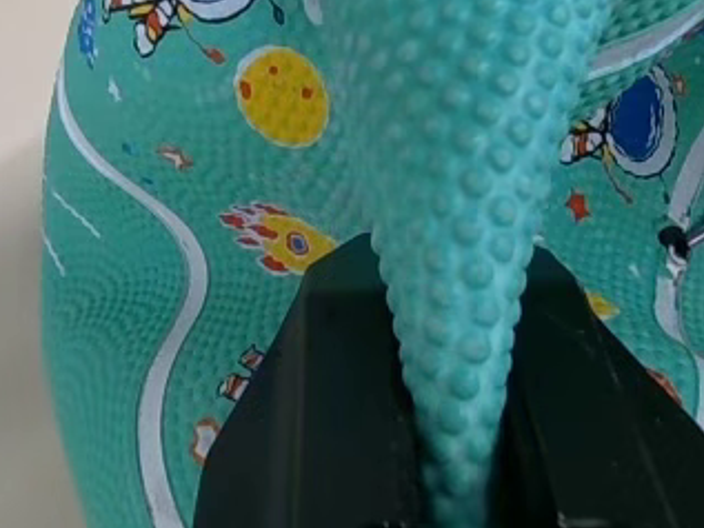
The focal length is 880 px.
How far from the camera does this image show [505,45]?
0.06 meters

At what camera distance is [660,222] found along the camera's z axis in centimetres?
15.2

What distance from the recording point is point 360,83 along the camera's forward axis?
6.8cm

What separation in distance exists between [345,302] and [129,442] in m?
0.07

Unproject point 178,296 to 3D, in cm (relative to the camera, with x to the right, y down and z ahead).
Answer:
(-2.6, 0.5, 13.2)

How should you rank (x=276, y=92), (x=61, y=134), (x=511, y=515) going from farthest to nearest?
1. (x=61, y=134)
2. (x=276, y=92)
3. (x=511, y=515)

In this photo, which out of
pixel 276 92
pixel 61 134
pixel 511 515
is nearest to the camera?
pixel 511 515

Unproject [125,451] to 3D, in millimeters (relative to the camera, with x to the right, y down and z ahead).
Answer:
(-32, 27, 129)

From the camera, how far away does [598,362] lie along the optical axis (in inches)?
2.64

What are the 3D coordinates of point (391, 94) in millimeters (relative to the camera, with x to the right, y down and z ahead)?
(3, -13, 66)

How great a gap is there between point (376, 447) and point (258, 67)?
6.6cm

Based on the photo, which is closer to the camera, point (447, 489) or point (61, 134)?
point (447, 489)

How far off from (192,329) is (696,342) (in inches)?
3.18

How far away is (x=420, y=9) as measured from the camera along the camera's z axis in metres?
0.07

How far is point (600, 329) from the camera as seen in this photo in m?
0.07

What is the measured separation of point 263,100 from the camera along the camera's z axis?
11.4 cm

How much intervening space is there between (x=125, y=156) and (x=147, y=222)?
0.01 m

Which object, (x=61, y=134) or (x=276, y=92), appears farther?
(x=61, y=134)

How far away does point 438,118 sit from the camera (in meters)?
0.06

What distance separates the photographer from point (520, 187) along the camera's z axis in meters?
0.06

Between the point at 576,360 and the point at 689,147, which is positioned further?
the point at 689,147
